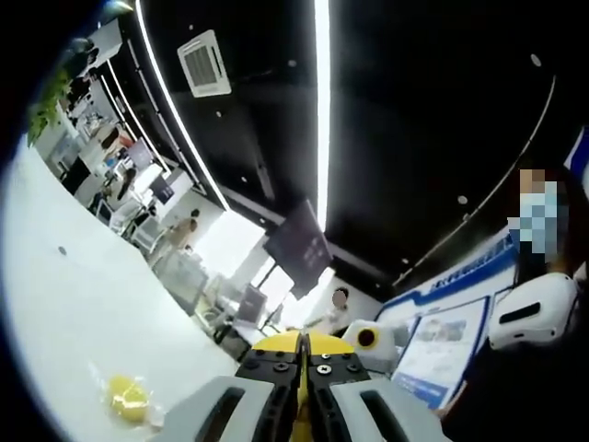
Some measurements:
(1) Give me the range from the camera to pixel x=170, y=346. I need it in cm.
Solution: 43.2 cm
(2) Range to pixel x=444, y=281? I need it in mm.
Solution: 2063 mm
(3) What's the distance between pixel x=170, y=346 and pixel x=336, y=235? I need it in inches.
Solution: 138.3 in
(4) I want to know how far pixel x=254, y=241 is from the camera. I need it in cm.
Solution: 529.1 cm
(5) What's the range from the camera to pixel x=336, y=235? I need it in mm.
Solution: 3759 mm
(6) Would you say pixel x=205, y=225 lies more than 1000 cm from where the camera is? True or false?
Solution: false
